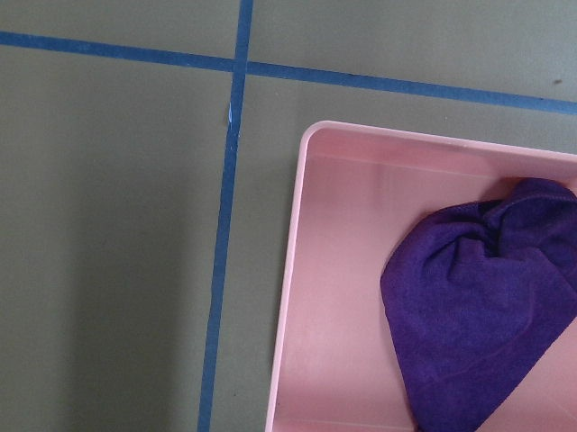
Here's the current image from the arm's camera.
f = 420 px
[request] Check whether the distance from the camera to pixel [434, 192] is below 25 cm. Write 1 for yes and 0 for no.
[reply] 0
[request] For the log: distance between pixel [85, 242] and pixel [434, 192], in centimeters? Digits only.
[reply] 28.6
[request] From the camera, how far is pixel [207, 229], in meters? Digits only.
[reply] 0.339
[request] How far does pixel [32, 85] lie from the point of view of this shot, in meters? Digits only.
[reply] 0.322
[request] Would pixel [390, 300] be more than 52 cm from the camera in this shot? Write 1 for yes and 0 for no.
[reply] 0
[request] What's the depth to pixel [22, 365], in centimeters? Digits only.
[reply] 33.8
